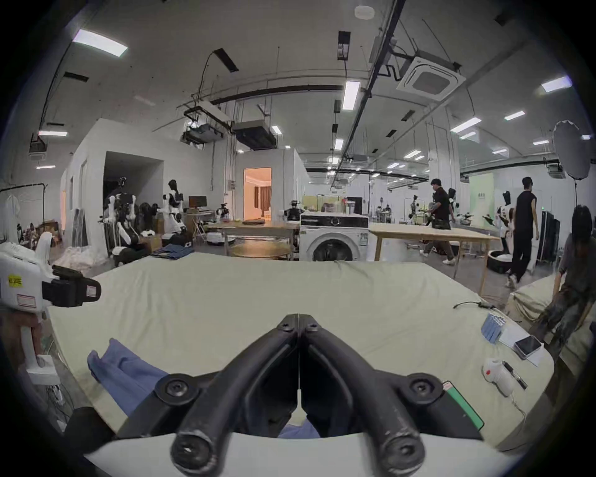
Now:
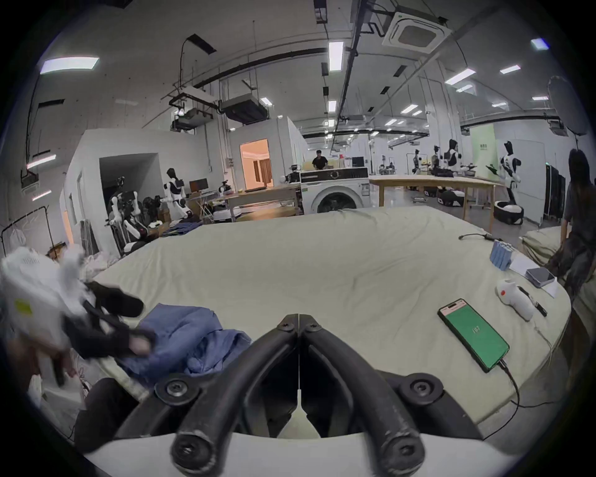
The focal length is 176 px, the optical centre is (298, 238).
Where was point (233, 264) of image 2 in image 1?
[224, 314]
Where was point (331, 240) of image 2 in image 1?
[326, 301]
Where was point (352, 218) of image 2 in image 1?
[349, 274]
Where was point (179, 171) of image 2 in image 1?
[181, 184]
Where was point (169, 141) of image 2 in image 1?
[177, 151]
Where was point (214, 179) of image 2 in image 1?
[213, 199]
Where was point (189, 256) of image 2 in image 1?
[178, 292]
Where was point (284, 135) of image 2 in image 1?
[288, 167]
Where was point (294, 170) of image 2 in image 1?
[294, 206]
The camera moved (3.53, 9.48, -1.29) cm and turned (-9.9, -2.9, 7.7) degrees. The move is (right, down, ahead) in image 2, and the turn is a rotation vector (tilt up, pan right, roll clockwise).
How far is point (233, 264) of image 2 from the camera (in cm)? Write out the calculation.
Match in image 1: (224, 314)
Lens distortion: too large to triangulate
Depth by eye ≈ 56.2 cm
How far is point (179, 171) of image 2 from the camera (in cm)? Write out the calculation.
Match in image 1: (181, 184)
Lens distortion: too large to triangulate
Depth by eye ≈ 446.7 cm
